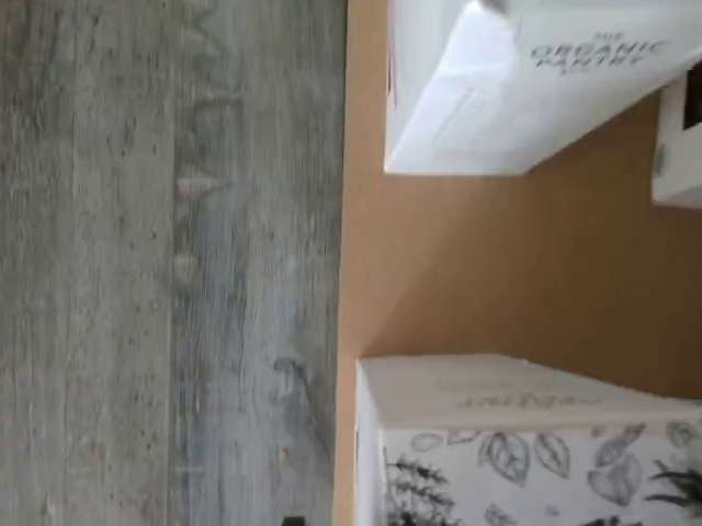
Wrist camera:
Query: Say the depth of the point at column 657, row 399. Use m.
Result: 0.14 m
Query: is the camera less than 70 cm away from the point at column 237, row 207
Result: yes
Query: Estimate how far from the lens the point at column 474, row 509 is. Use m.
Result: 0.12 m
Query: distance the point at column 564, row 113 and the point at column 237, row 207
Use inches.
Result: 9 in
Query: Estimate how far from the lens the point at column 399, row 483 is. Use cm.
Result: 12 cm
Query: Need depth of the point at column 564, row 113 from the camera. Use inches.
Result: 8 in
